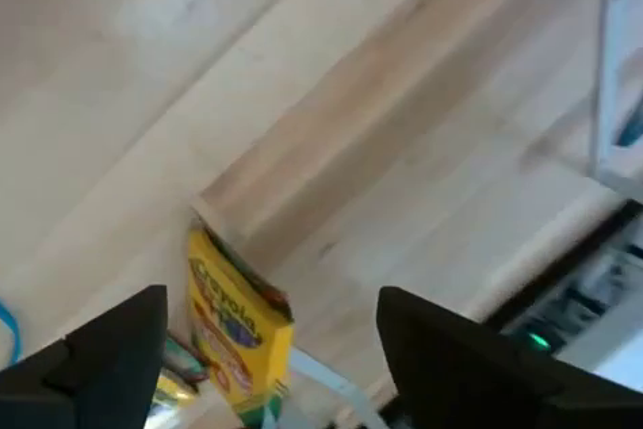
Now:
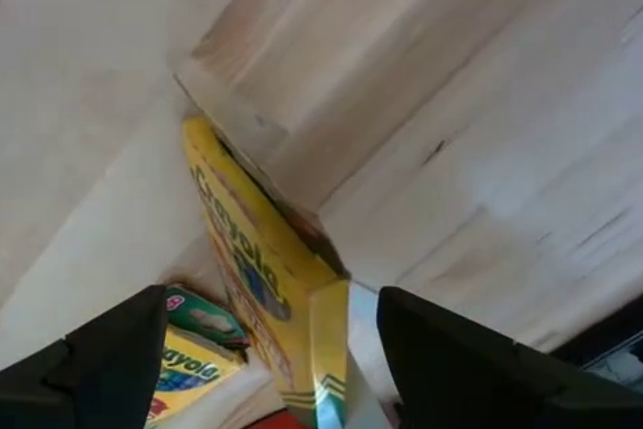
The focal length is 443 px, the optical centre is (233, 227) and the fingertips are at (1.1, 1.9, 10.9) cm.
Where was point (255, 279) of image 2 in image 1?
[234, 326]
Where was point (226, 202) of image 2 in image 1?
[221, 279]
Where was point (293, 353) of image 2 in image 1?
[255, 369]
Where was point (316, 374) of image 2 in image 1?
[269, 381]
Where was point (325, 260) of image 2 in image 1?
[282, 313]
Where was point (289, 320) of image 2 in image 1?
[258, 346]
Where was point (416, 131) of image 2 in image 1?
[317, 239]
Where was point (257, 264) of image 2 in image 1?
[240, 316]
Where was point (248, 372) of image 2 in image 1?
[200, 402]
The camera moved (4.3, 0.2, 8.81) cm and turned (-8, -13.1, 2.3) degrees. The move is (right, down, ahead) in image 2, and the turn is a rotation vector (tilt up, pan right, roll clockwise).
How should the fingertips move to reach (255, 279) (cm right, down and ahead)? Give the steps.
Match in image 1: (234, 326)
Lens distortion: small
Corrected for the turn = (234, 326) rotated by (8, 13.1, -2.3) degrees = (339, 262)
Shift in x = 339 - 255 = 84 px
Pixels from centre = 339 - 233 = 106 px
Depth = (focal length * move right - pixels from centre * move ahead) / shift = (443 * 4.3 - 106 * 8.81) / 84 = (1904.9 - 933.86) / 84 = 971.04 / 84 = 11.6 cm
Right of the camera = (x - centre x) * depth / focal length = (255 - 233) * 11.6 / 443 = 0.6 cm
Down from the camera = (y - centre y) * depth / focal length = (279 - 227) * 11.6 / 443 = 1.4 cm
Offset = (right, down, depth) - fingertips = (0.6, 1.4, 11.6) - (1.1, 1.9, 10.9) = (-0.5, -0.5, 0.7) cm
Is that point where the fingertips would close? maybe
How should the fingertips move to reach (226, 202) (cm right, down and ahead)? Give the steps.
Match in image 1: (221, 279)
Lens distortion: small
Corrected for the turn = (221, 279) rotated by (8, 13.1, -2.3) degrees = (324, 215)
Shift in x = 324 - 226 = 98 px
Pixels from centre = 324 - 233 = 91 px
Depth = (focal length * move right - pixels from centre * move ahead) / shift = (443 * 4.3 - 91 * 8.81) / 98 = (1904.9 - 801.71) / 98 = 1103.19 / 98 = 11.3 cm
Right of the camera = (x - centre x) * depth / focal length = (226 - 233) * 11.3 / 443 = -0.2 cm
Down from the camera = (y - centre y) * depth / focal length = (202 - 227) * 11.3 / 443 = -0.6 cm
Offset = (right, down, depth) - fingertips = (-0.2, -0.6, 11.3) - (1.1, 1.9, 10.9) = (-1.3, -2.5, 0.4) cm
Is that point where the fingertips would close? no
